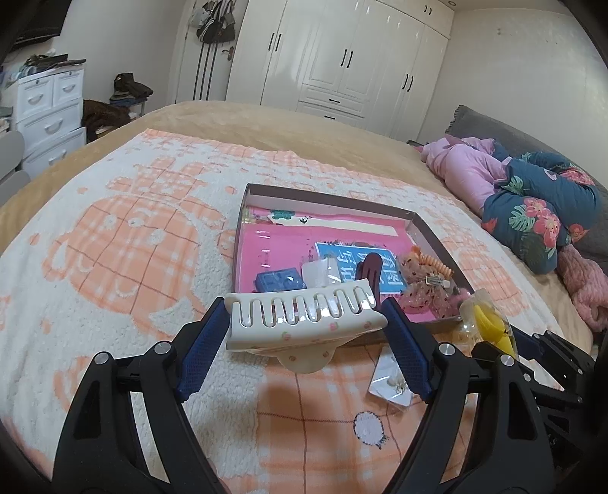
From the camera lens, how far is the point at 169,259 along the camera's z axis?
0.733ft

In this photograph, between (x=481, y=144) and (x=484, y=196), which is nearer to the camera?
(x=484, y=196)

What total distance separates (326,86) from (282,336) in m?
2.71

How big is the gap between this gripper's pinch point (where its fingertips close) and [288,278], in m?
0.09

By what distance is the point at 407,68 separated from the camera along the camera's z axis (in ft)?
6.55

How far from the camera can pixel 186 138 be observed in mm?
536

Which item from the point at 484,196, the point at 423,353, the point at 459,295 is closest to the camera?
the point at 423,353

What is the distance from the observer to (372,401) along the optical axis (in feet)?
0.51

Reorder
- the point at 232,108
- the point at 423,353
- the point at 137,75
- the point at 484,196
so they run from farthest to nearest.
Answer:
1. the point at 137,75
2. the point at 232,108
3. the point at 484,196
4. the point at 423,353

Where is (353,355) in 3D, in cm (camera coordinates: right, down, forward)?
(4.7, 10.4, 19.5)

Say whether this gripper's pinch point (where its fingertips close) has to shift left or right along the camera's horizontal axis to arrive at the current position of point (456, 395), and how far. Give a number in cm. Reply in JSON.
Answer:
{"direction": "right", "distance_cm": 4.4}

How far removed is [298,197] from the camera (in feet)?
1.14

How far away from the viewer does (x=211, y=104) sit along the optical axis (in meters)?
1.14

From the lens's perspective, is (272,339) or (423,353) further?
(272,339)

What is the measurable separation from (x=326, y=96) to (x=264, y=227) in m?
2.50

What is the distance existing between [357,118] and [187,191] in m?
2.60

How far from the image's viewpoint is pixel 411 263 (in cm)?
29.2

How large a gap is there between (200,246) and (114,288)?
11.3 cm

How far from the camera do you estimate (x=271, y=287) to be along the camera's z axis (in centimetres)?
20.6

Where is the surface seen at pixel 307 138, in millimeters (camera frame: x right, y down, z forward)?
(17, -389, 816)

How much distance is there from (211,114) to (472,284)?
1.11 metres

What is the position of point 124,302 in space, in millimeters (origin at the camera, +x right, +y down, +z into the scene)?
(-166, 56, 166)

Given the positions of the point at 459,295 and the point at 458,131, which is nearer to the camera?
the point at 459,295

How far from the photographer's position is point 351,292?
111 millimetres

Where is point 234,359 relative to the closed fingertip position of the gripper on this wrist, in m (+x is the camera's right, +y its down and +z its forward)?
(-0.055, 0.060, 0.035)

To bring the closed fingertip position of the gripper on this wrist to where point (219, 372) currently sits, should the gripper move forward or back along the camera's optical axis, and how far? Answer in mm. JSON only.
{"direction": "forward", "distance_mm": 21}

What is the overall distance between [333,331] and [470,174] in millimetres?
947
